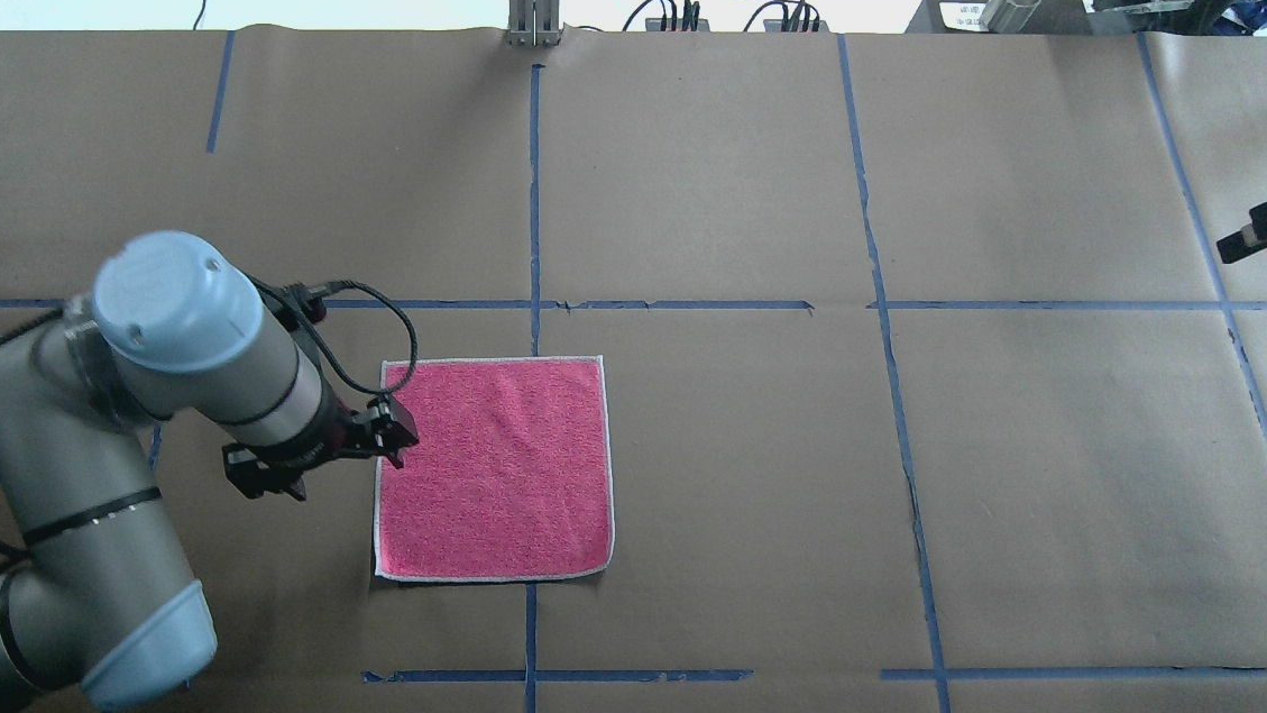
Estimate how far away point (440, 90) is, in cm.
100.8
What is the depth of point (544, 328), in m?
0.89
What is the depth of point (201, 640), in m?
0.46
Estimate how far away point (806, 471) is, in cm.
83.1
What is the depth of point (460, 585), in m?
0.79
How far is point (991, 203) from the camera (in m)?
0.95
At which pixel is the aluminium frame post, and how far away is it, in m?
(533, 19), 0.991 m
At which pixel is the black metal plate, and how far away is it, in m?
(936, 15), 1.107 m
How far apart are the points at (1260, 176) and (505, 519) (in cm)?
101.8
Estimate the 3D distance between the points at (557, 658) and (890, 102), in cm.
79.9
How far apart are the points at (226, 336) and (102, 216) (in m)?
0.64
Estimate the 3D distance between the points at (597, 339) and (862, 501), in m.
0.33
